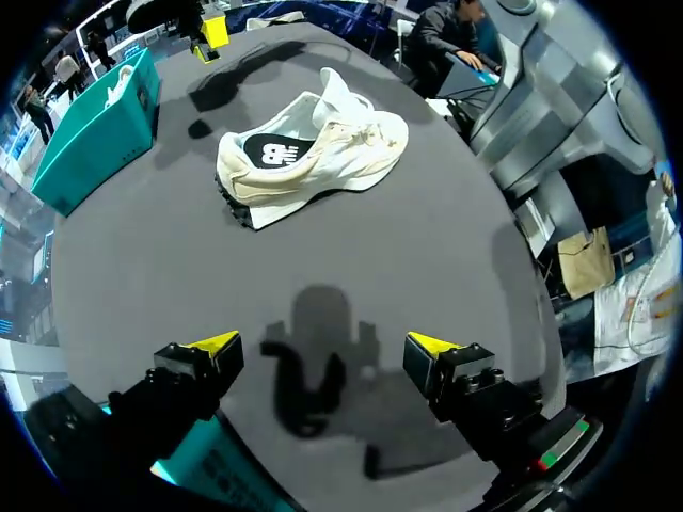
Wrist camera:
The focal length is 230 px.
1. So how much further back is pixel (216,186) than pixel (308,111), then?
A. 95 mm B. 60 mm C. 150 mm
B. 60 mm
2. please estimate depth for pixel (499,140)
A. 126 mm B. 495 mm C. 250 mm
B. 495 mm
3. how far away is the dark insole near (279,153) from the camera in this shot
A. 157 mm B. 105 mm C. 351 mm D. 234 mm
D. 234 mm
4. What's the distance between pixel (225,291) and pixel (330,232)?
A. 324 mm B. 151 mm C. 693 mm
B. 151 mm
